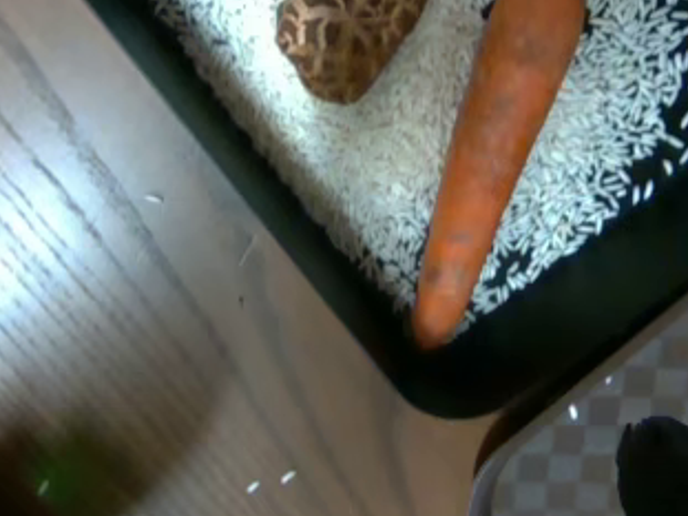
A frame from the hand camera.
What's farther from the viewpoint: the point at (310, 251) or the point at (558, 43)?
The point at (310, 251).
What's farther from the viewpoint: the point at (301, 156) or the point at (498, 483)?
The point at (498, 483).
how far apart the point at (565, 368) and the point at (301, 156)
13.2 cm.
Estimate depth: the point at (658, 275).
26.3 cm.
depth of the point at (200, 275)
26.5 cm.
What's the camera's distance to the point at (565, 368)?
29.0 cm.
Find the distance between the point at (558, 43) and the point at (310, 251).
10.9 cm.
